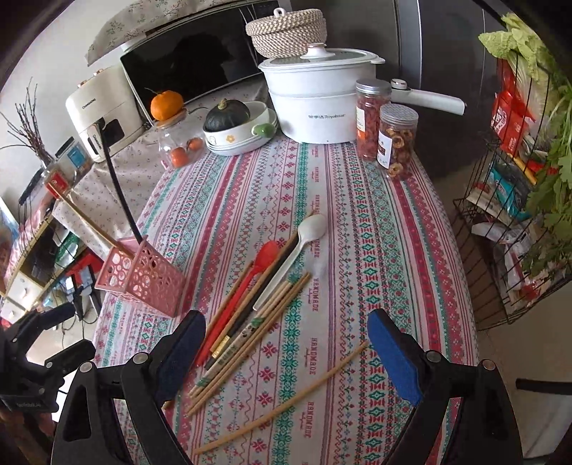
1. Any idea how far the white spoon near (296, 250) is from pixel (223, 279)?
Roughly 0.104 m.
2. Can you measure pixel (371, 216) to pixel (183, 206)?
Roughly 0.331 m.
3. Distance from camera to the tablecloth near (357, 228): does it exceed 0.4 m? Write 1 for yes and 0 for no.
0
4. Which one is deeper in the image, pixel (423, 342) or the red spoon?
The red spoon.
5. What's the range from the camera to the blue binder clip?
I can't spot any blue binder clip.
